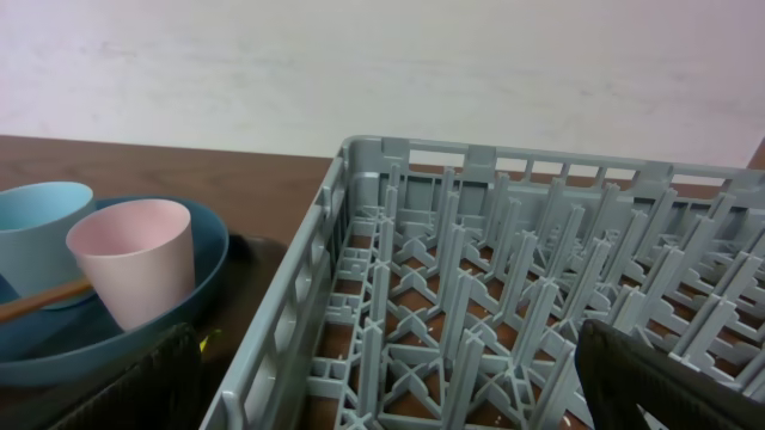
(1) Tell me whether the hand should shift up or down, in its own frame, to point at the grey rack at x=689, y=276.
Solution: down
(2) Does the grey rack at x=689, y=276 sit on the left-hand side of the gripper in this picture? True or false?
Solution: false
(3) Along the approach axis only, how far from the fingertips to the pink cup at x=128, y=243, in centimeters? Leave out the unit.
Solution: 18.5
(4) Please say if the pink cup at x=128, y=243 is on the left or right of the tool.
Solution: left
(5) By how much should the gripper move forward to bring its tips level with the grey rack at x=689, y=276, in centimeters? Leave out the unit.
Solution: 23.8
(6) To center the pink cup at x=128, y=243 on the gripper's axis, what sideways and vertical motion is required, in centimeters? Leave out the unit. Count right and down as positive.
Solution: -19.3, 7.2
